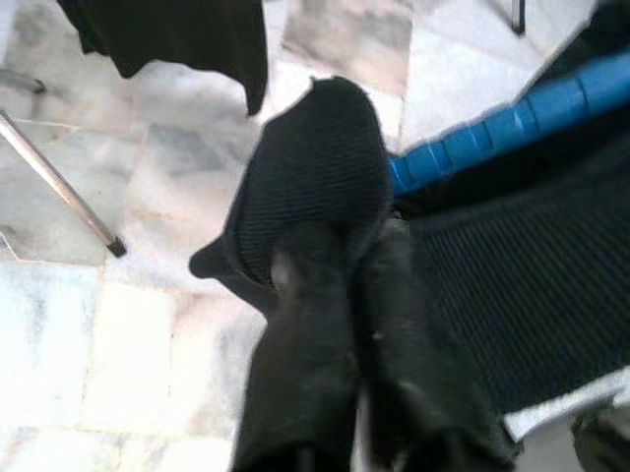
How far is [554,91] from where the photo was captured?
0.334 feet

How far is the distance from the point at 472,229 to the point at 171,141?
0.881 meters

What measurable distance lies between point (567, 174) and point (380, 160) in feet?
0.163

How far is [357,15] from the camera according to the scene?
102.3 cm

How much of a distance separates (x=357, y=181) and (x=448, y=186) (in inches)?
1.65

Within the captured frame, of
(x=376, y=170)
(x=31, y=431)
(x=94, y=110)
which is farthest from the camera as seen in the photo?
(x=94, y=110)

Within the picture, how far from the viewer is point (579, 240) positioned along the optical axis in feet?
0.282

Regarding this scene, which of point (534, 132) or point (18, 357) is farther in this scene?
point (18, 357)

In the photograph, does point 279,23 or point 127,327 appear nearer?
point 127,327

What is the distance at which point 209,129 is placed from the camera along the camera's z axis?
889 mm

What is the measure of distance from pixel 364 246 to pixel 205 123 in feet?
2.917

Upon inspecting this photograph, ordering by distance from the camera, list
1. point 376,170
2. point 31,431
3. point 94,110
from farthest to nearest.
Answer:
point 94,110 → point 31,431 → point 376,170

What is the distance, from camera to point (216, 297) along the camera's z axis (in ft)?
2.483

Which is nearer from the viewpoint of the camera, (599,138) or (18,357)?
(599,138)

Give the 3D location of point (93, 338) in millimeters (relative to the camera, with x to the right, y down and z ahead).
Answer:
(-417, 189, 722)

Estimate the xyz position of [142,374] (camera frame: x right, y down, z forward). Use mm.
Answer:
(-317, 248, 705)

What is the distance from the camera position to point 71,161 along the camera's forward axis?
2.775 feet

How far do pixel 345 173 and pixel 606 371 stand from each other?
0.068 m

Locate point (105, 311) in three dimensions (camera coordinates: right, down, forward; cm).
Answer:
(-40.2, 14.1, 73.9)

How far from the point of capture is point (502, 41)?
1.014 meters

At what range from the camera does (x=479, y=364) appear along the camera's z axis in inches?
3.45

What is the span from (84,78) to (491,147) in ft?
3.575

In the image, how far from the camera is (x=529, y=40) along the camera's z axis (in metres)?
1.019
